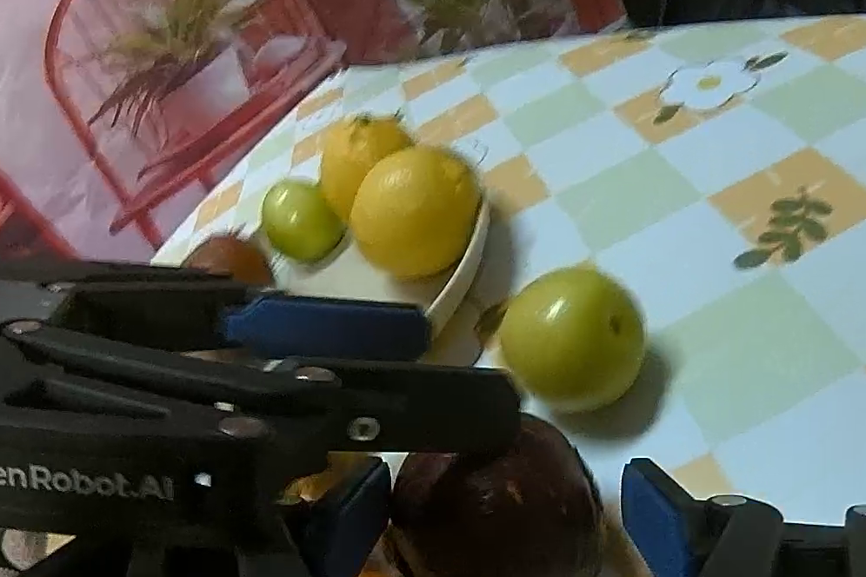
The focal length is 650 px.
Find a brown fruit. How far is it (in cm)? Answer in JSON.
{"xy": [499, 541], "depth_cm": 12.0}
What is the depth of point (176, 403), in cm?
9.1
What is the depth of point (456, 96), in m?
0.451
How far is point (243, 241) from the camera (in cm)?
32.2
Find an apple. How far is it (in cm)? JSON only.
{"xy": [572, 337], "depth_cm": 19.0}
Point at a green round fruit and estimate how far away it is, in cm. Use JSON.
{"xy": [301, 227], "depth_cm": 34.0}
